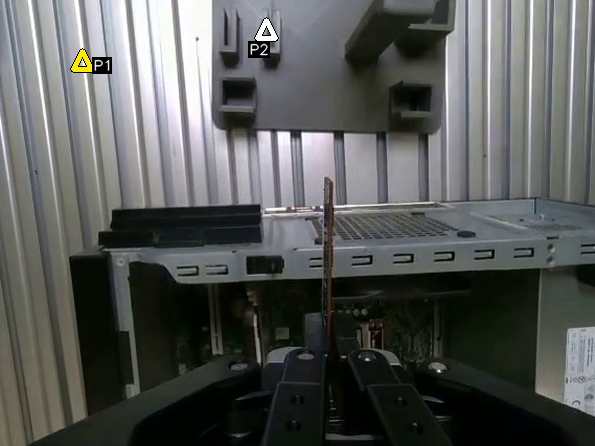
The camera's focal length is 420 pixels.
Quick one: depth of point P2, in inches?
13.4

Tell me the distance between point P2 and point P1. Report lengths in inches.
6.4

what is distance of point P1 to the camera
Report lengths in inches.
13.9

